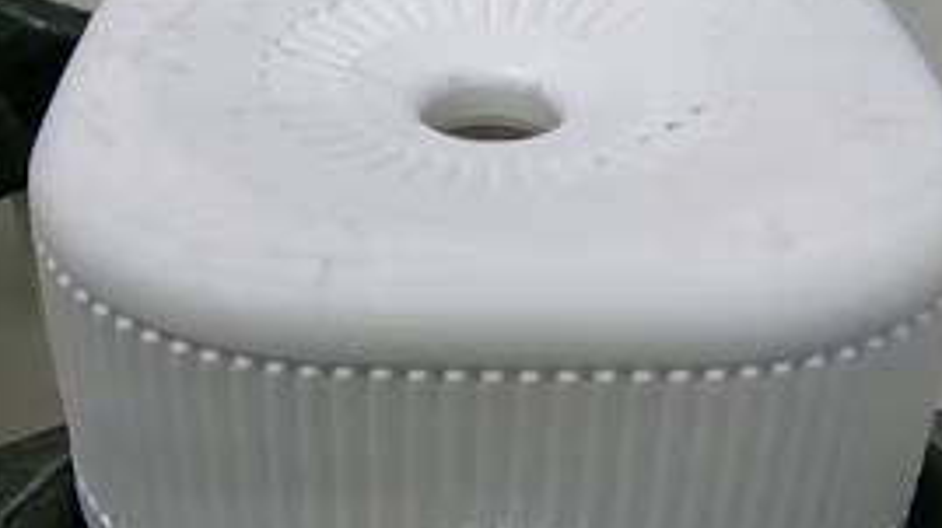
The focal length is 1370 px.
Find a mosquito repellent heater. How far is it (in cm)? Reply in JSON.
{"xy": [495, 295], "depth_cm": 7.0}
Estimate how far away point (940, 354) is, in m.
0.079
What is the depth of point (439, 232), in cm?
7.3
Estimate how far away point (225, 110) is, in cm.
8.4
